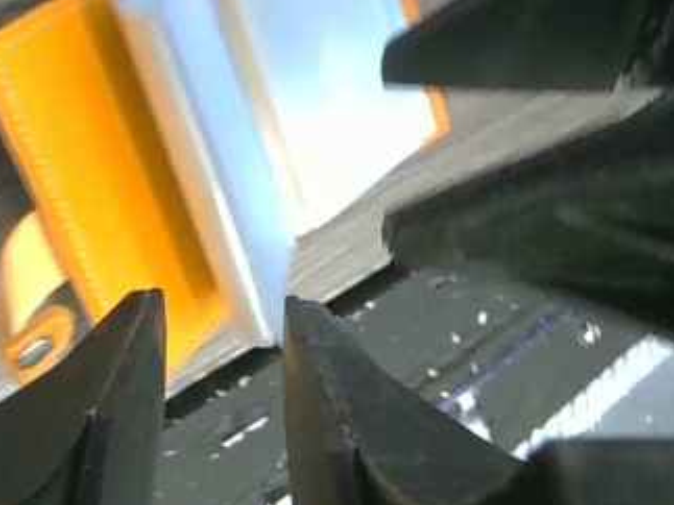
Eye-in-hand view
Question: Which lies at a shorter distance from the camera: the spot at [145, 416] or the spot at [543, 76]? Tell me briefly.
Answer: The spot at [145, 416], I think.

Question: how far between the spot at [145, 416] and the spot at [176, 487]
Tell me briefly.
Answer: Roughly 17.3 cm in a straight line.

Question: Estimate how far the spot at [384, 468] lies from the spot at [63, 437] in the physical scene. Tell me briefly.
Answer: approx 3.1 cm

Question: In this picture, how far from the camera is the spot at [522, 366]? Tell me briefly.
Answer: The camera is 39.8 cm from the spot at [522, 366].

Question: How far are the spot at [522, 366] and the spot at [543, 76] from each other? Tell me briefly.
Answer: approx 19.0 cm

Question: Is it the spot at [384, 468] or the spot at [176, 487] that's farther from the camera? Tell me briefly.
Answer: The spot at [176, 487] is further.

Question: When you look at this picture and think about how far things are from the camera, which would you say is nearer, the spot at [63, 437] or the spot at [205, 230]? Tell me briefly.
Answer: The spot at [63, 437] is closer to the camera.

